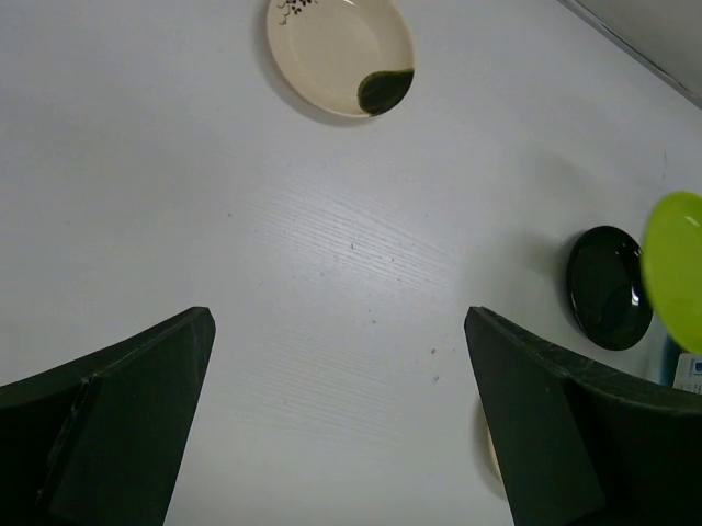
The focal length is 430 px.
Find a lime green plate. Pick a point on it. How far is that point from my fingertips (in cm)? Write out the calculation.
Where the fingertips would meet: at (337, 316), depth ≈ 14.9 cm
Lime green plate: at (679, 263), depth ≈ 37.9 cm
Ahead = object depth - fingertip depth = 37.9 - 14.9 = 23.0 cm
Right of the fingertips ≈ 29.7 cm
Down from the fingertips ≈ -2.1 cm
Total distance = sqrt(ahead^2 + right^2 + down^2) = sqrt(23.0^2 + 29.7^2 + (-2.1)^2) = 37.6 cm
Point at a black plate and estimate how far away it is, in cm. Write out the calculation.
Position in the image: (609, 287)
Edges: (594, 228), (618, 350)
Apparent span = sqrt((618 - 594)^2 + (350 - 228)^2) = 124 px
Actual span ≈ 14.5 cm
Depth = focal length * actual span / apparent span = 430 * 14.5 / 124 = 50.3 cm
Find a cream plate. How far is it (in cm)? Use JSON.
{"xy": [342, 55], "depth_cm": 41.3}
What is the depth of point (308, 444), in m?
0.363
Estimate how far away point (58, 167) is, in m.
0.314
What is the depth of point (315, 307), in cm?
37.8
